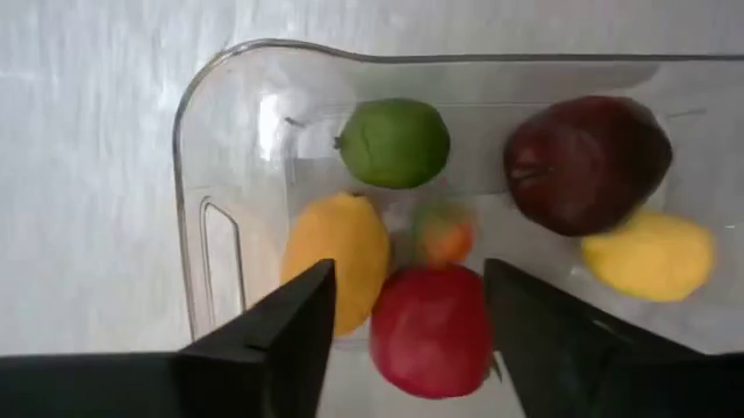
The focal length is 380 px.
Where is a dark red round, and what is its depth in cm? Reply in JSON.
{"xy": [586, 163], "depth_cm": 16.8}
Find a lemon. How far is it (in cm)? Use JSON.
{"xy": [649, 253], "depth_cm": 19.4}
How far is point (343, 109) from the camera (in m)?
0.214
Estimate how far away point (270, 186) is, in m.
0.219
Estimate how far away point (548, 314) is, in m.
0.072
